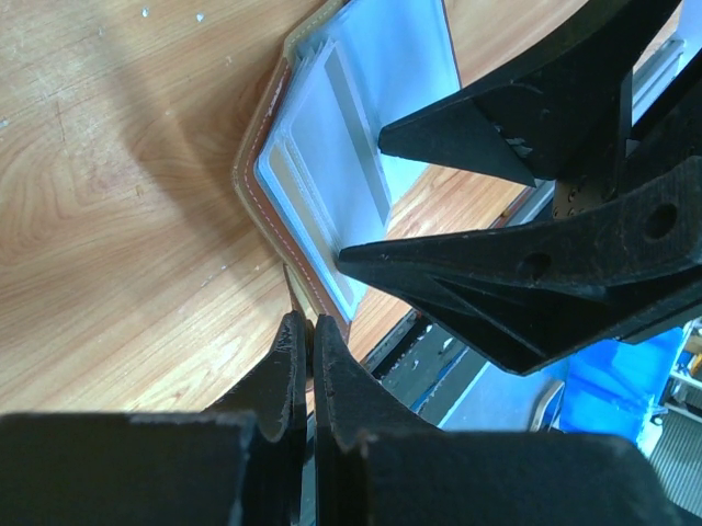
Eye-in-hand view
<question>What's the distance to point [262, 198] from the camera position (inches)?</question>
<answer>5.7 inches.</answer>
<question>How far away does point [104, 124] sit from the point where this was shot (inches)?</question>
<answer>5.2 inches.</answer>
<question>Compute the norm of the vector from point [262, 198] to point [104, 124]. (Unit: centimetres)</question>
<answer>5.1 centimetres.</answer>
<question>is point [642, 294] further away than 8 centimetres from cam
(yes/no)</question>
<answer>Yes.</answer>
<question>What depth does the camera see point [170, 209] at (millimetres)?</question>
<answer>158 millimetres.</answer>
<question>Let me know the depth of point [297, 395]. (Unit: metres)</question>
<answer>0.085 metres.</answer>
